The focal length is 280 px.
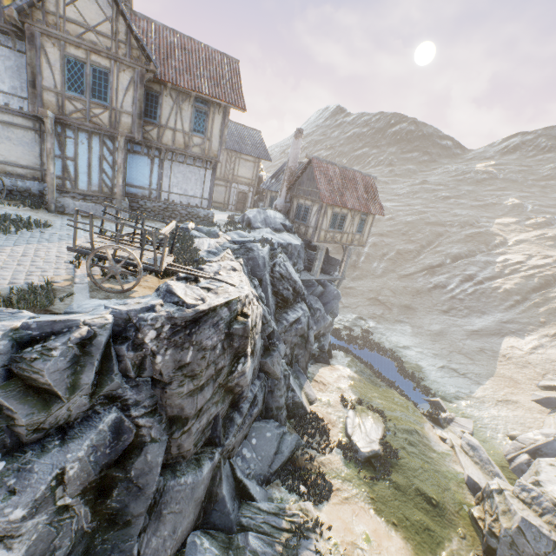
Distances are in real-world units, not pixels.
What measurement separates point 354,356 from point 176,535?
64.8ft

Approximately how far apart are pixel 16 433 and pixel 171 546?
493cm

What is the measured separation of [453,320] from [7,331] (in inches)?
1510

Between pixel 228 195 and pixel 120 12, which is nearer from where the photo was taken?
pixel 120 12

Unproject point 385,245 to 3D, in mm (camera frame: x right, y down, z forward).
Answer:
(18766, -5698, 48625)

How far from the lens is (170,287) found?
6535 mm

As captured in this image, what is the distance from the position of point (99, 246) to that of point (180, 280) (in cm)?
209

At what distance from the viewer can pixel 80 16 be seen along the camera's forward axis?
11.1 meters

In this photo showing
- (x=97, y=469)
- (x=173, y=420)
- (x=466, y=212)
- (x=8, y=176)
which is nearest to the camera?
(x=97, y=469)

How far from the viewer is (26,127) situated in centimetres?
1306

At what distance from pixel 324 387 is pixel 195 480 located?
453 inches

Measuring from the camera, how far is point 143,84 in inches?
504

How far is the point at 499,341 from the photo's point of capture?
2908 cm

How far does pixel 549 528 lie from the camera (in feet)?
34.3

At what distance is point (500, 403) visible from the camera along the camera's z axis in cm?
2159

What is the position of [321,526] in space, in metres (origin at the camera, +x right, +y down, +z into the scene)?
(1.45, 8.38, 9.36)

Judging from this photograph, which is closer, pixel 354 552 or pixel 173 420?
pixel 173 420

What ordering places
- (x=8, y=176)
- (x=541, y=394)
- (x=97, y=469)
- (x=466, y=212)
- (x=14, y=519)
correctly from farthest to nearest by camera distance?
(x=466, y=212) > (x=541, y=394) > (x=8, y=176) > (x=97, y=469) > (x=14, y=519)

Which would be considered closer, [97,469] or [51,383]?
[51,383]

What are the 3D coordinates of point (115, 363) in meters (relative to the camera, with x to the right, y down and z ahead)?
(-3.22, 1.69, 5.49)

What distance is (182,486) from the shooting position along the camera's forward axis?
6945 mm

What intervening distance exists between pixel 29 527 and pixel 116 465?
1.54 m

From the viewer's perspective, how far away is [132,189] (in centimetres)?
1559
